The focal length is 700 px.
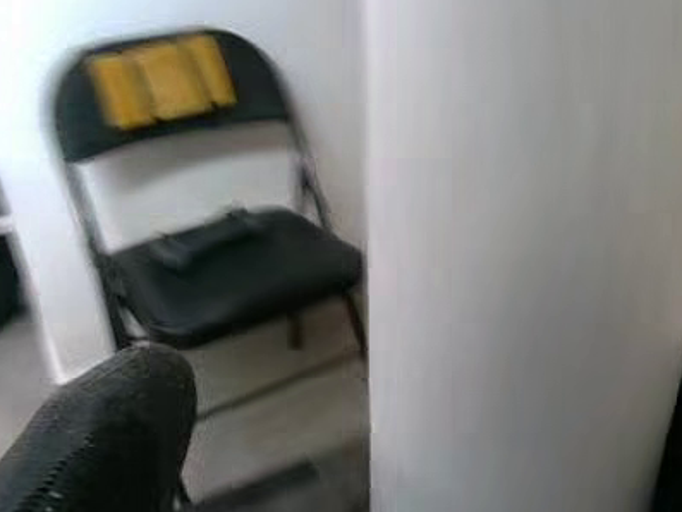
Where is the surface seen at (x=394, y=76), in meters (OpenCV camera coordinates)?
(0.005, -0.016, 0.065)

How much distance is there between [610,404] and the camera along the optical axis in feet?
0.226

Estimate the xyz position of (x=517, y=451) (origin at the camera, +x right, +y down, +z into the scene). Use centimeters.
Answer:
(1.8, 2.0, 7.1)

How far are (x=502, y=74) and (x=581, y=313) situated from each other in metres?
0.023

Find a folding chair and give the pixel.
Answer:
(207, 208)

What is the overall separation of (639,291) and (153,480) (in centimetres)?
5.5

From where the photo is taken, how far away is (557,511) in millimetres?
74

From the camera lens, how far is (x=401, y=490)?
0.079 metres

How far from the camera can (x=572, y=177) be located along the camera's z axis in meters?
0.061

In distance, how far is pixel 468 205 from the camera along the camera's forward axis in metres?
0.063

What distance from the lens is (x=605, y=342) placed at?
0.217 ft

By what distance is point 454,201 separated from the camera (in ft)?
0.210

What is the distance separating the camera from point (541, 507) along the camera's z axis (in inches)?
2.89
